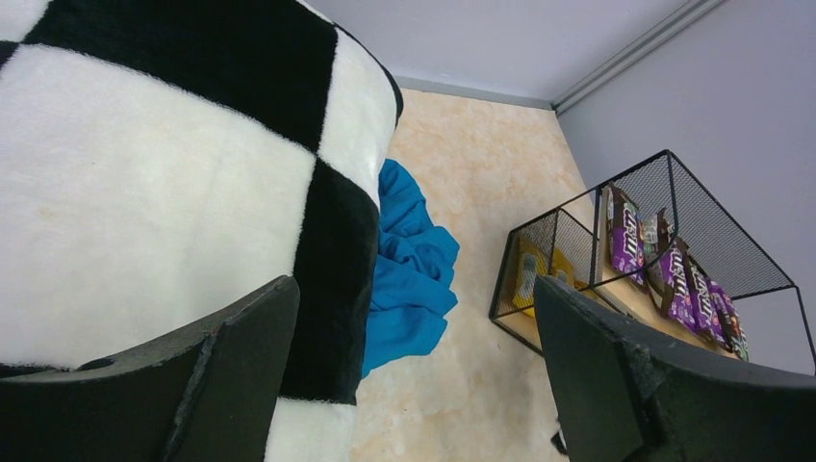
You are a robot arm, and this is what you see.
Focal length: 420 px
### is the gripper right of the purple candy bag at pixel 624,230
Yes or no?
No

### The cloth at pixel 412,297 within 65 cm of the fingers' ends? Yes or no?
Yes

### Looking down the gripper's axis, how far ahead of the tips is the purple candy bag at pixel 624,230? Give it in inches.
8.8

